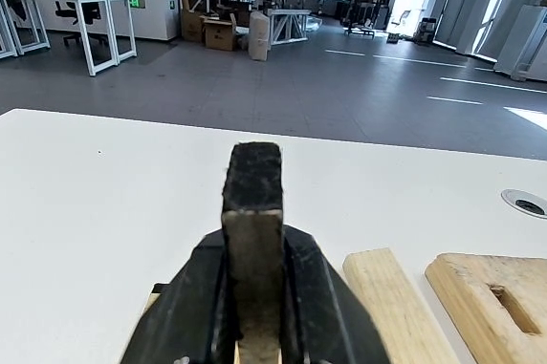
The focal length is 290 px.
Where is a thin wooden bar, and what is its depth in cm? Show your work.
Position in the image: (255, 301)
Endpoints: (231, 288), (281, 288)
Size in the image = 281 - 231 = 50 px
True size ~ 1.2 cm
Depth = focal length * true size / size in the image = 290 * 1.2 / 50 = 7.0 cm
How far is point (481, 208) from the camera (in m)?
0.315
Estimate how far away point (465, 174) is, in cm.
37.4
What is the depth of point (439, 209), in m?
0.306
